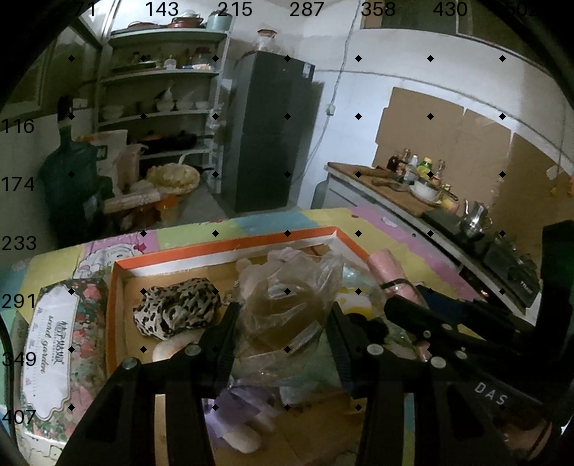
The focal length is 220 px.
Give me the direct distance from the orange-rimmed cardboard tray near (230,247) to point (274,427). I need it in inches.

7.6 inches

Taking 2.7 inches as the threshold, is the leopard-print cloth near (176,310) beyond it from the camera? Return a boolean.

True

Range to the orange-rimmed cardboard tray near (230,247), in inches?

9.9 inches

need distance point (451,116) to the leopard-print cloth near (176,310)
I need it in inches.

60.0 inches

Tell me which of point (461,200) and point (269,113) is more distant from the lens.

Point (269,113)

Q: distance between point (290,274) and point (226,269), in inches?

6.3 inches

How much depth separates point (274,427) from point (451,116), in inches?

28.4 inches

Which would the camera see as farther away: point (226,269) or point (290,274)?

Point (226,269)

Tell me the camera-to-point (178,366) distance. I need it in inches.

2.6 inches

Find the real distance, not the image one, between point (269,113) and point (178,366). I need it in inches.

73.5 inches

